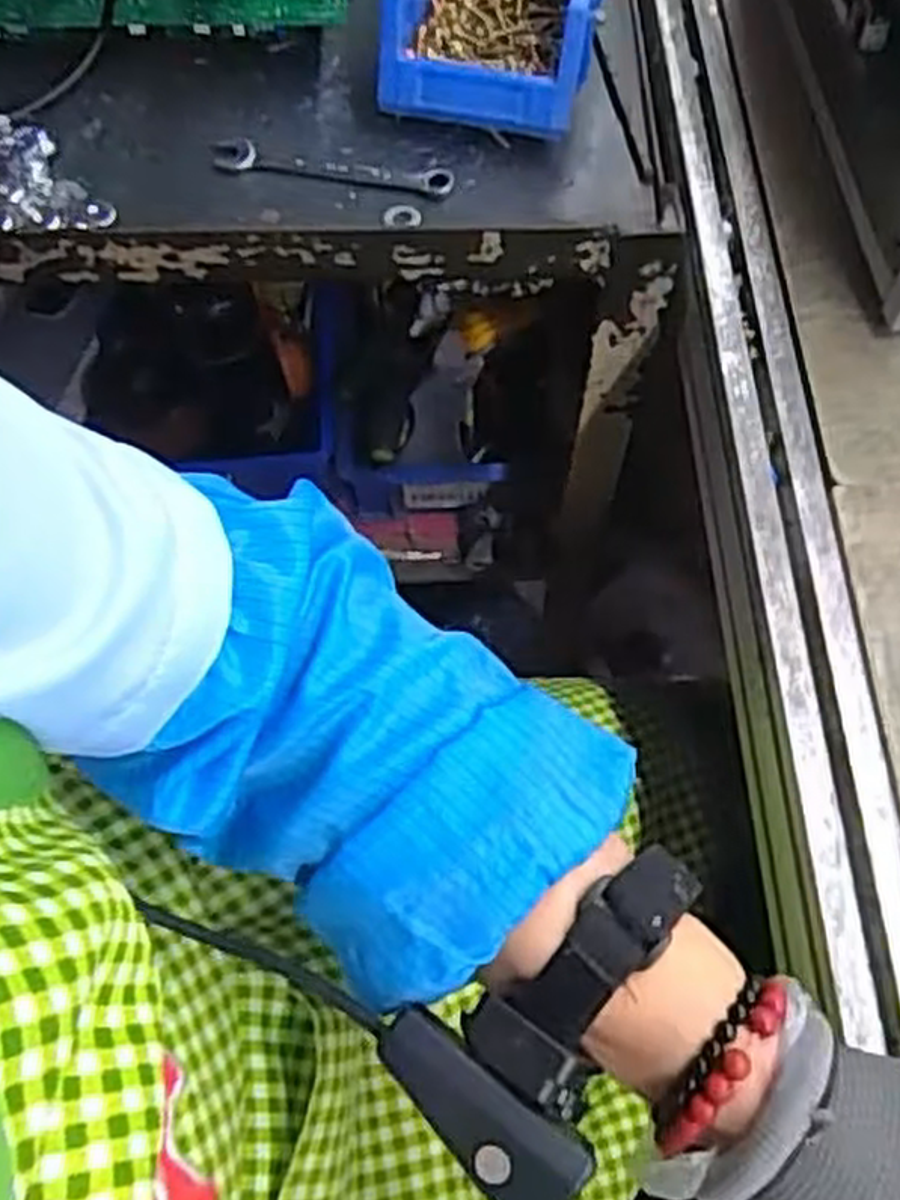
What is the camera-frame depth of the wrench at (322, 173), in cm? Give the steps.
Edges: (210, 154), (455, 185)
Real size parallel to the image plane: about 13.4 cm
Size in the image = sqrt((455 - 210)^2 + (185 - 154)^2) = 247 px
Focal length: about 1090 px
Distance from the camera = focal length * real size / size in the image = 1090 * 13.4 / 247 = 59.1 cm
